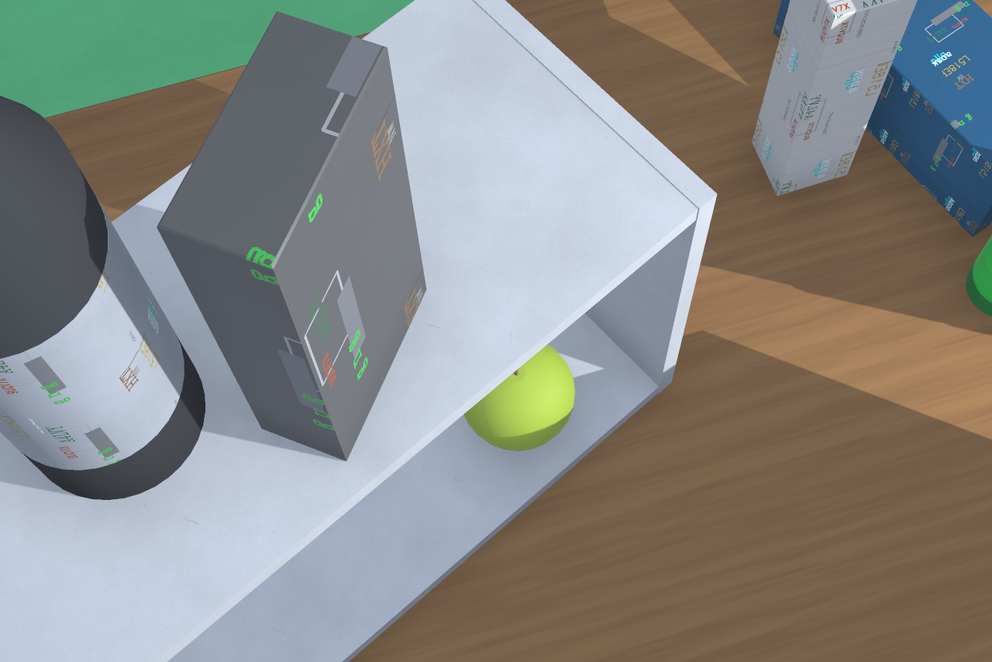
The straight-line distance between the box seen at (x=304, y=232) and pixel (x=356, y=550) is 0.391 metres.
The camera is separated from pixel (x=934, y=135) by 0.849 metres.
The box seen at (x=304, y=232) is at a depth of 0.438 metres.
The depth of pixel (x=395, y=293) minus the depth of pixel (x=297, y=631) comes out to -0.210 metres.
